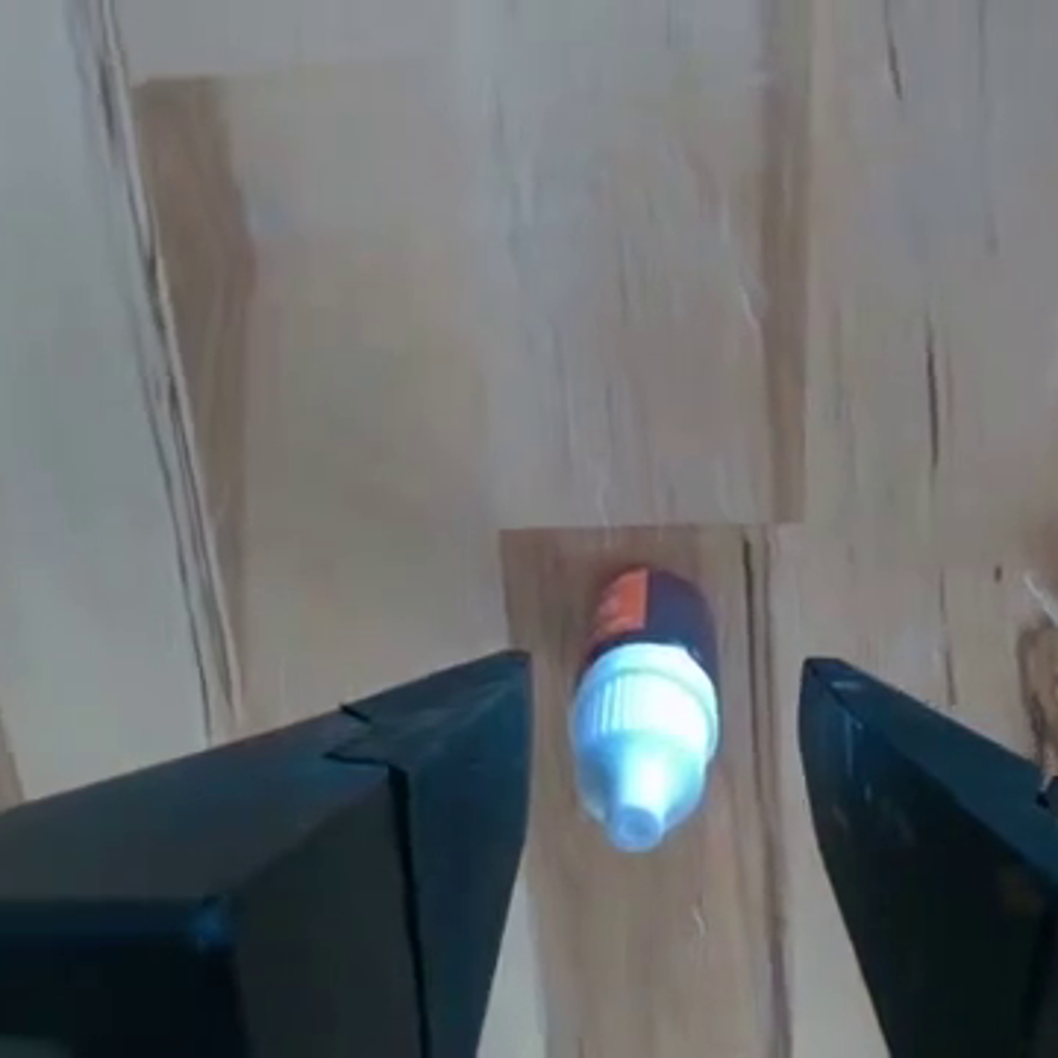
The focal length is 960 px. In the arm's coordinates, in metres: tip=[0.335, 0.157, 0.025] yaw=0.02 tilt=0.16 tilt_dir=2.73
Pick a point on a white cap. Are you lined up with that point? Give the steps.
White cap: at (642, 692)
Going straight down, the gripper lands at: (680, 694)
Offset right in the image ≈ -0.004 m
Offset up in the image ≈ 0.001 m
Image right, in the arm's axes = (cos(yaw), sin(yaw)) = (cos(0.02), sin(0.02)) = (1.000, 0.020)
Image up, in the arm's axes = (-sin(yaw), cos(yaw)) = (-0.020, 1.000)
Move = offset right * image right + offset up * image up = -0.004 * (1.000, 0.020) + 0.001 * (-0.020, 1.000) = (-0.004, 0.001) m
Goal = tip + move = (0.335, 0.157) + (-0.004, 0.001) = (0.331, 0.158) m
Distance to move = sqrt((-0.004)^2 + 0.001^2) = 0.004 m
Lined up (within 0.02 m)? 0.004 < 0.02, so yes
